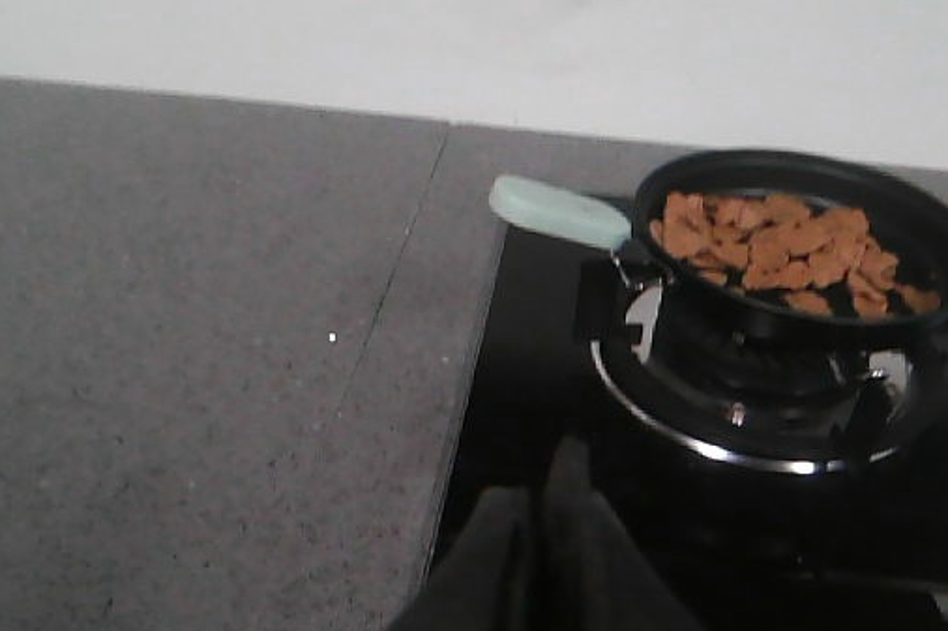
How long is the pale green handle at its longest point?
a. 11.8 inches b. 7.0 inches c. 4.1 inches d. 2.5 inches
-> d.
